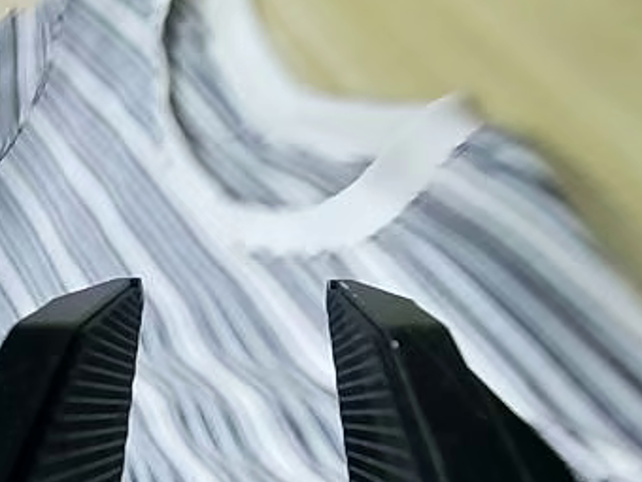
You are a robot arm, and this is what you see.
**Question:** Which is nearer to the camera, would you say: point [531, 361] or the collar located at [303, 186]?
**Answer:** Point [531, 361].

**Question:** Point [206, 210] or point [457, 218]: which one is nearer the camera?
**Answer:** Point [457, 218].

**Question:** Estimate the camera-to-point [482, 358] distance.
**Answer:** 16.5 cm.

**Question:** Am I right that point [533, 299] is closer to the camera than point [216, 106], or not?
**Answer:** Yes.

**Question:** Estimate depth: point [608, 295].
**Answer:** 15.5 cm.

